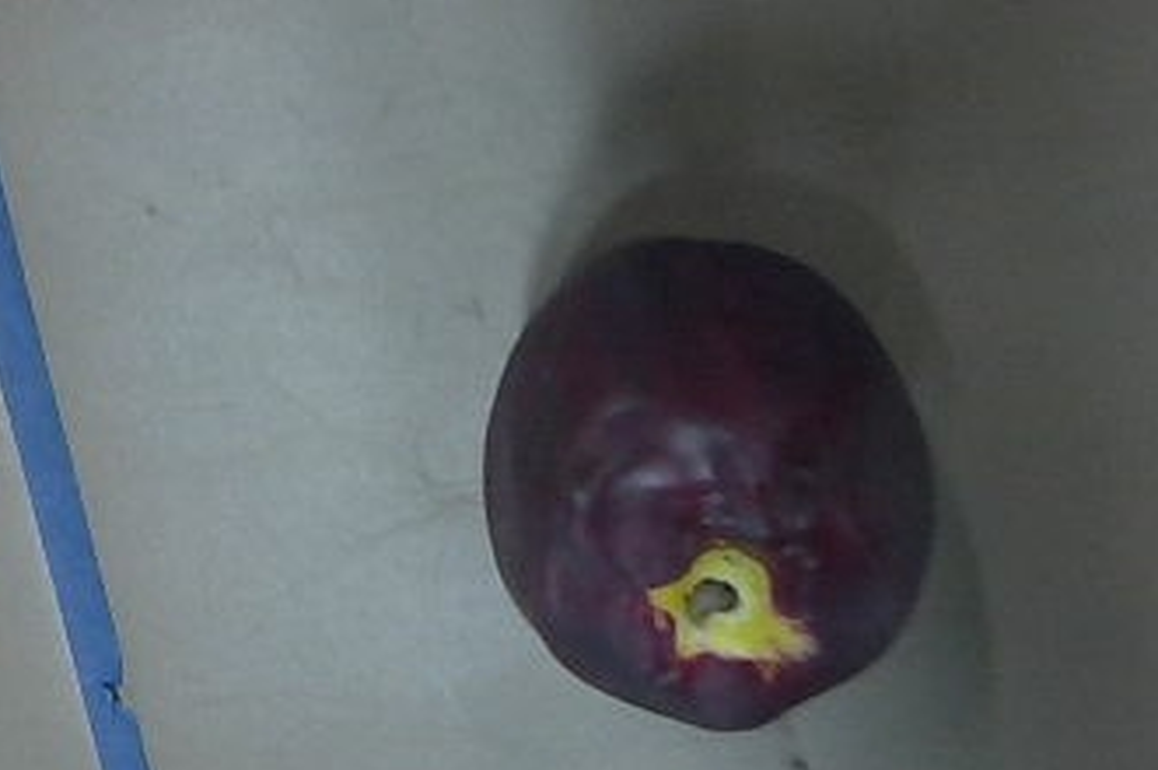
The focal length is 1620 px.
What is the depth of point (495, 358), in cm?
31.1
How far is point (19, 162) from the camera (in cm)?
29.9
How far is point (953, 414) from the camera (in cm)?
31.4
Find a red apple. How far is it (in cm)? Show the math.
Position in the image: (704, 460)
Edge pixels: (588, 263), (814, 694)
Span in pixels = sqrt((814 - 588)^2 + (694 - 263)^2) = 487 px
Real span: about 7.9 cm
Distance = focal length * real span / span in pixels = 1620 * 7.9 / 487 = 26.3 cm
